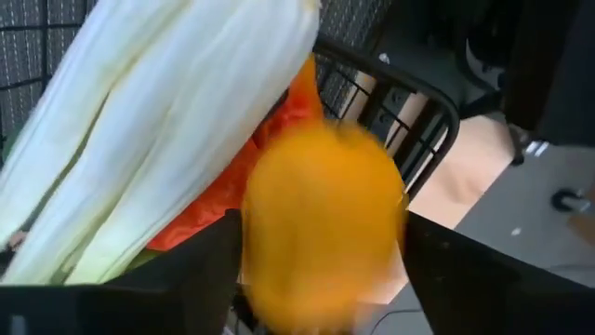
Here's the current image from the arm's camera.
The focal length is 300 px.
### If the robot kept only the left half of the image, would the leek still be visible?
Yes.

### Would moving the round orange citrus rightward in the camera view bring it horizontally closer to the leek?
No.

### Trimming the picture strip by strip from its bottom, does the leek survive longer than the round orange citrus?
Yes.

